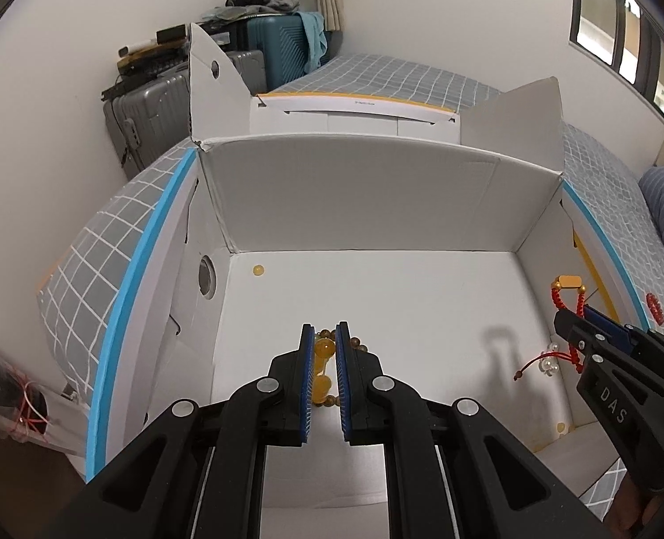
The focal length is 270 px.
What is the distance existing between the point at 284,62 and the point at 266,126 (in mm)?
578

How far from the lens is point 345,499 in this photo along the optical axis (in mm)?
136

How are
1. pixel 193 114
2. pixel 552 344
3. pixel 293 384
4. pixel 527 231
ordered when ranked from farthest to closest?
1. pixel 527 231
2. pixel 552 344
3. pixel 193 114
4. pixel 293 384

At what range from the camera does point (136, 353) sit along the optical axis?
0.091 metres

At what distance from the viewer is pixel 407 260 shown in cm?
26.0

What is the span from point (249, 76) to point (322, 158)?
68.6 cm

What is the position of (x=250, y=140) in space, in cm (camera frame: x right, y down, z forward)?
(-5.5, -8.8, 16.5)

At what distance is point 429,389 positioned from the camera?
18.6 centimetres

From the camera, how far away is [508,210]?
0.226m

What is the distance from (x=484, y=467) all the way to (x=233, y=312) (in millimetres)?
211

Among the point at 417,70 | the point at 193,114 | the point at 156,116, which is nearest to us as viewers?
the point at 193,114

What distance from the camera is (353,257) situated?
25.8cm

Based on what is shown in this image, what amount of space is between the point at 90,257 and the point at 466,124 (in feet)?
1.909

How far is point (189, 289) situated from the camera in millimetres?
158

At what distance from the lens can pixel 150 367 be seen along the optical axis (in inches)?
4.00

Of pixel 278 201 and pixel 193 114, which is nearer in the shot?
pixel 193 114

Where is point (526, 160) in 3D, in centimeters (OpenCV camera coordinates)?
(22.9, -12.7, 24.0)

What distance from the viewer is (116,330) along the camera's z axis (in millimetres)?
81

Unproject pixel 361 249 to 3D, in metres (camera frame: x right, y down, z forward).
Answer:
(0.028, -0.020, 0.263)

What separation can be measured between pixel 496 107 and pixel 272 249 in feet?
1.166

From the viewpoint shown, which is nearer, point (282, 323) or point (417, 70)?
point (282, 323)

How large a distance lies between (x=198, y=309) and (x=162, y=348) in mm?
56

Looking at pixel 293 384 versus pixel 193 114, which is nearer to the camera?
pixel 293 384
